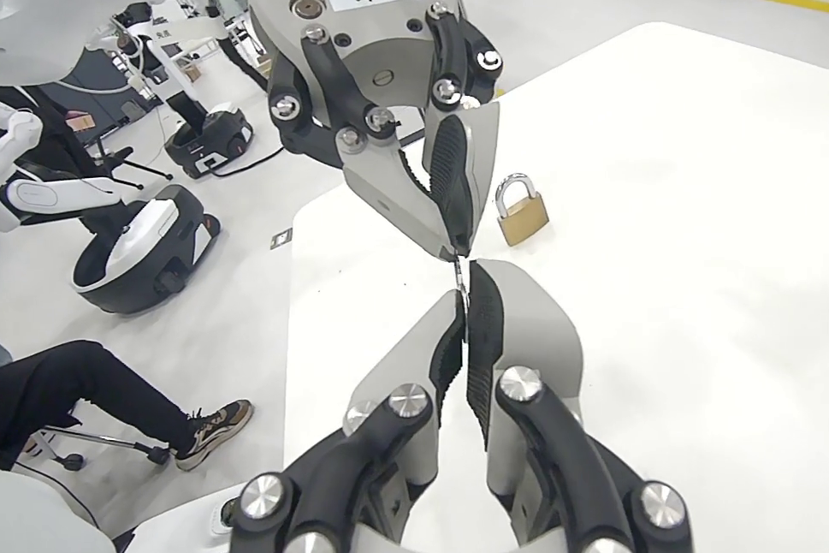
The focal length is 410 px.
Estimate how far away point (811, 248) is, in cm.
26.0
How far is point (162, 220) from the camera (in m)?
2.015
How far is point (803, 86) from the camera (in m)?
0.363
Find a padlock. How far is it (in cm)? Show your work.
Pixel: (526, 215)
Endpoints: (499, 214), (543, 199)
Span in pixels = sqrt((543 - 499)**2 + (214 - 199)**2) = 46 px
Real span ~ 4.1 cm
Depth = focal length * real span / span in pixels = 410 * 4.1 / 46 = 36.5 cm
